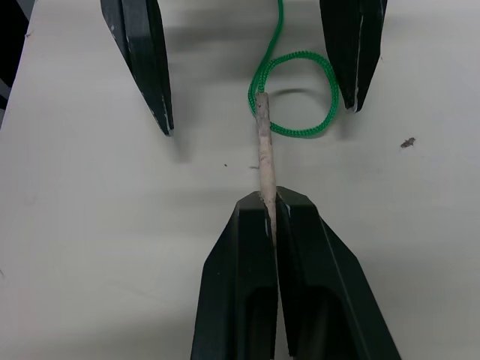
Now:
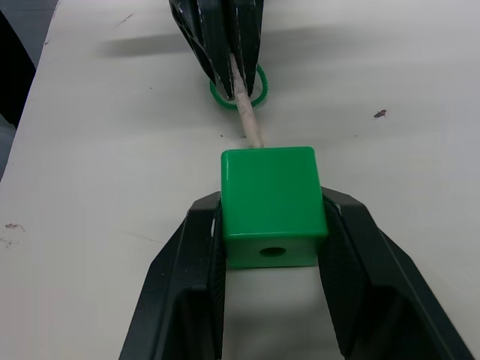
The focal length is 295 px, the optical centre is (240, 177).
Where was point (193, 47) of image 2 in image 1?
moved
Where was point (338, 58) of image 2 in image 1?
hidden
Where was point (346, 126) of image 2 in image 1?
[368, 189]
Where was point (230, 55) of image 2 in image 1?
moved
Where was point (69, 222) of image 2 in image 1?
[43, 304]
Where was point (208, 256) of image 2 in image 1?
on the gripper
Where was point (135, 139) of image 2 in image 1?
[120, 195]
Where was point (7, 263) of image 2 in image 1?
out of view
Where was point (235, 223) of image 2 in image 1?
moved
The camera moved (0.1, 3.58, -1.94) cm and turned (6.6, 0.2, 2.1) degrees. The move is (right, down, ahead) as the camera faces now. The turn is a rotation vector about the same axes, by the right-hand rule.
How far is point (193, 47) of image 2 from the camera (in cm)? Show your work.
Same point in image 1: it moved, so can't triangulate
Depth by eye ≈ 10.7 cm
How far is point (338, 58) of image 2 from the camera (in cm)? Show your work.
Same point in image 1: hidden, so can't triangulate
Depth by eye ≈ 14.2 cm
